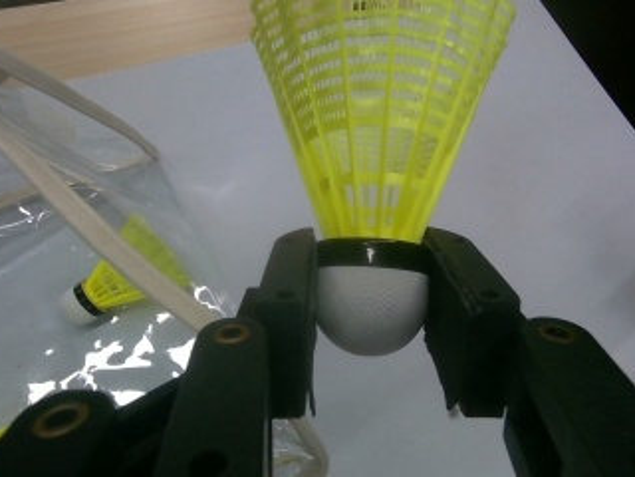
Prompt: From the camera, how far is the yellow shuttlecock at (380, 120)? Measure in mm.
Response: approx. 88 mm

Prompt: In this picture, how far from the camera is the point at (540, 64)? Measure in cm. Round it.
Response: approx. 53 cm

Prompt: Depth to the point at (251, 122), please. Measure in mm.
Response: approx. 393 mm

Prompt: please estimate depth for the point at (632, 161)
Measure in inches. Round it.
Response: approx. 20 in

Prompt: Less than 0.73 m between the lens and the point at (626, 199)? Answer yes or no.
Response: yes

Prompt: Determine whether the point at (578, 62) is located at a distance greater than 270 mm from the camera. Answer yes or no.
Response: yes

